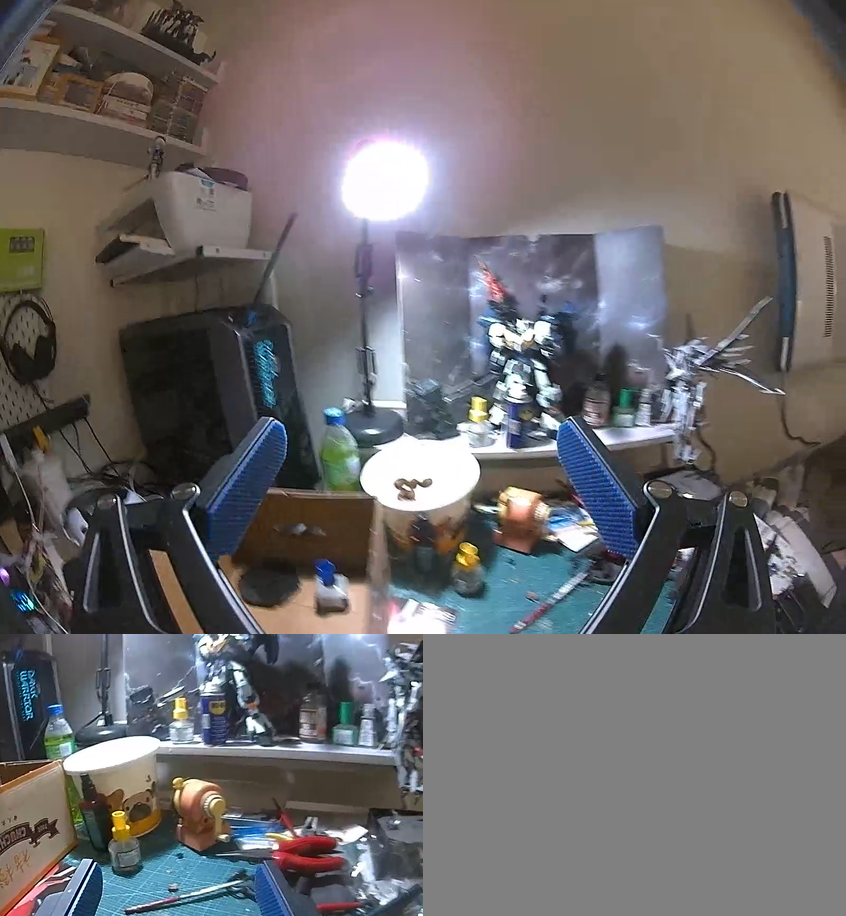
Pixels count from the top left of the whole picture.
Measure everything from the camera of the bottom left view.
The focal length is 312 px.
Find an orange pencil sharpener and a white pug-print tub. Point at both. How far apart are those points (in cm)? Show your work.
Orange pencil sharpener: pixel (202, 815), depth ≈ 46.5 cm
White pug-print tub: pixel (119, 785), depth ≈ 48.8 cm
Difference across the image ≈ 13.7 cm
Depth difference = 48.8 − 46.5 = 2.3 cm
Distance = √(difference across the image² + depth difference²) = √(13.7² + 2.3²) = 13.9 cm
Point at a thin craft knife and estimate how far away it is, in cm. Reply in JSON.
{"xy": [190, 896], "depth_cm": 36.7}
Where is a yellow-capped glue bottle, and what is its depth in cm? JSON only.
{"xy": [124, 846], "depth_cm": 43.9}
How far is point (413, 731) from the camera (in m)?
0.355
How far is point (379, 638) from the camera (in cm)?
40.9
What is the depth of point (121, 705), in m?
0.714
